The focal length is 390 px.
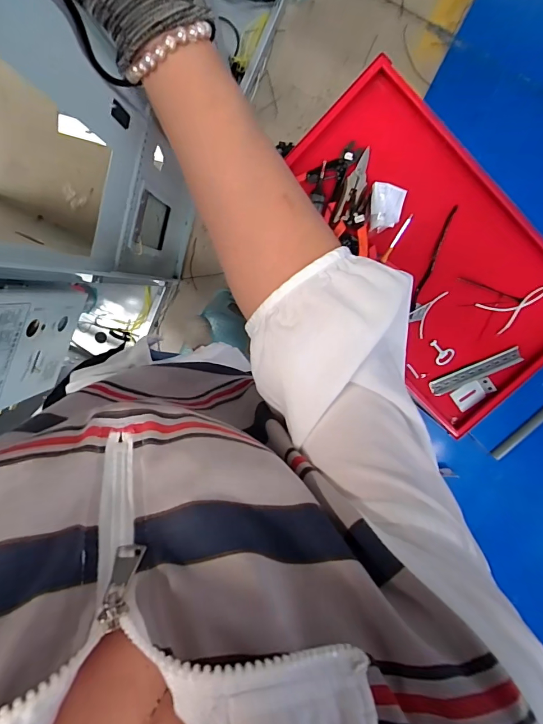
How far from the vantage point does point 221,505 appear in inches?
7.67

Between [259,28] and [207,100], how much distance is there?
1.687 metres

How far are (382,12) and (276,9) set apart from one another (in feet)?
1.293

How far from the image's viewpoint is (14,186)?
1652 millimetres

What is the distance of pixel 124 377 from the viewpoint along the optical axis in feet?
1.210

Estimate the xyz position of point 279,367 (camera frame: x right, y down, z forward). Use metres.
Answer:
(0.005, 0.003, 0.240)

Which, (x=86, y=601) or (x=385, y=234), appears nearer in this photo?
(x=86, y=601)

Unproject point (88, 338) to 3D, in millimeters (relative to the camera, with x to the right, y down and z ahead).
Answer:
(-798, -104, 1710)

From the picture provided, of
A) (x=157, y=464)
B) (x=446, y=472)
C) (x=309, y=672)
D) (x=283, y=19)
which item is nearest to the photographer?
(x=309, y=672)

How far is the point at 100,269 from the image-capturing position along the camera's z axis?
1.027 m

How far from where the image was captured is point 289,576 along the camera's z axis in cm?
17.9

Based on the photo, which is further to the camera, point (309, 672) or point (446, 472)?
point (446, 472)

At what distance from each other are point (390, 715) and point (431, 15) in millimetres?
1957

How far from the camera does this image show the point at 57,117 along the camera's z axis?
1.582 m

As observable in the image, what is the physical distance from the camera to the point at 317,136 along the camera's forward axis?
0.783 m

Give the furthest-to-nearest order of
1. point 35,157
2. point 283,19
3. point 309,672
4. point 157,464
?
1. point 35,157
2. point 283,19
3. point 157,464
4. point 309,672

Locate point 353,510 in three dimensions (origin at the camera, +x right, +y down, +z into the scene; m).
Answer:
(0.041, 0.074, 0.196)

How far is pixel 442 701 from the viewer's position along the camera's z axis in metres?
0.145

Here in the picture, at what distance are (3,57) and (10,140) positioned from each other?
0.290 m

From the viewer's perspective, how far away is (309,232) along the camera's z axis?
0.236 m

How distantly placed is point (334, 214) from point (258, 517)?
2.476ft

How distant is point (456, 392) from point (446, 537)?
0.793 metres

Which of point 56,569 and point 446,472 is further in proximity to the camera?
point 446,472
